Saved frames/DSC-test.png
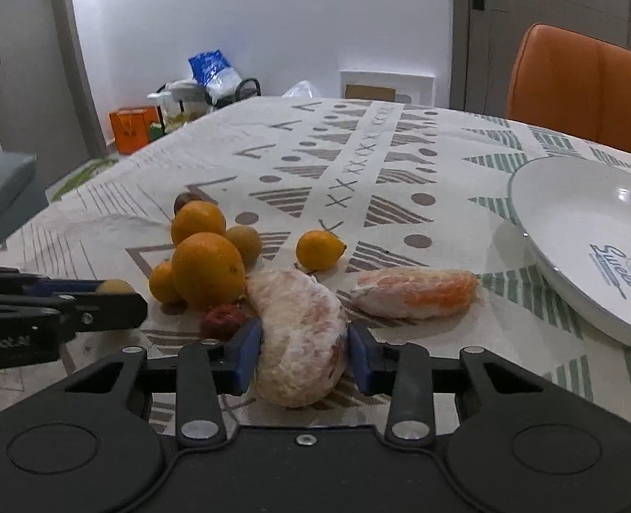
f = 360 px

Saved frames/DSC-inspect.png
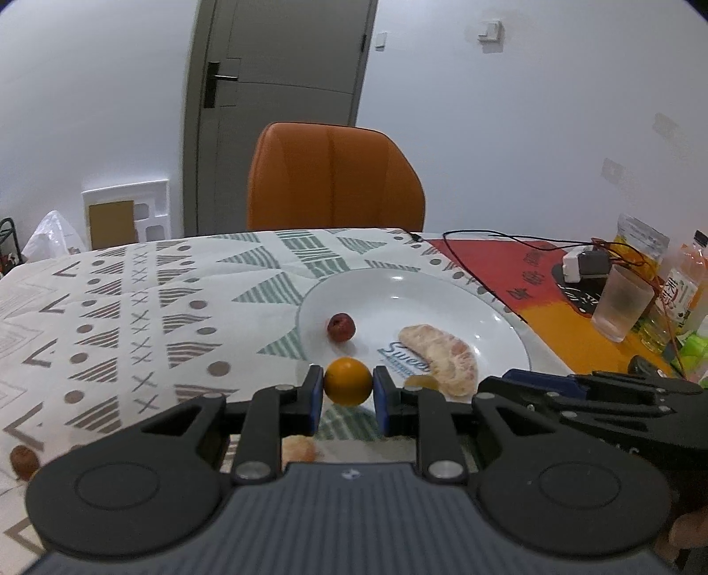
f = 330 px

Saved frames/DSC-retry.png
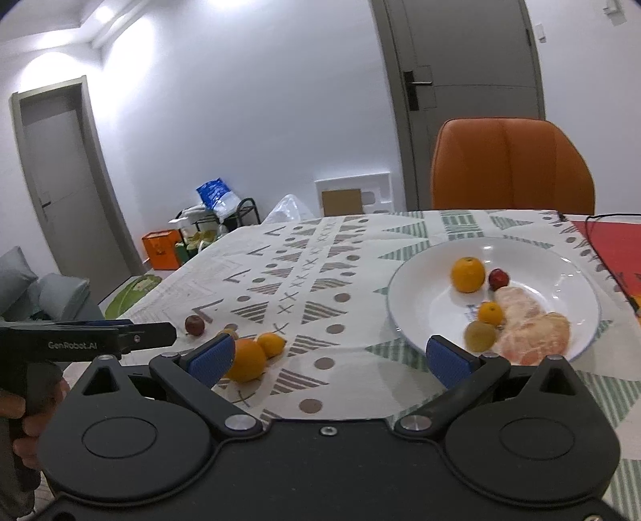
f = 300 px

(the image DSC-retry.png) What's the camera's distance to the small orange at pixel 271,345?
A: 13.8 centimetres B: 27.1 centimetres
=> B
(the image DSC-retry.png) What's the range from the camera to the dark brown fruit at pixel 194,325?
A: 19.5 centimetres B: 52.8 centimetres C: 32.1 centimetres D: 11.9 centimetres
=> C
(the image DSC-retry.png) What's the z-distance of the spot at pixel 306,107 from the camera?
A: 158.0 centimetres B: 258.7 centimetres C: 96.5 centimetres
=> A
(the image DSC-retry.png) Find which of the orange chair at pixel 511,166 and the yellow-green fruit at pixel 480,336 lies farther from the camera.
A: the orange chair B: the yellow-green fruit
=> A
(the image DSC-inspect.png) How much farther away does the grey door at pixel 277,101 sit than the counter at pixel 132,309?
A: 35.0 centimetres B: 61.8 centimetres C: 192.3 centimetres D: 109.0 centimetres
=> D
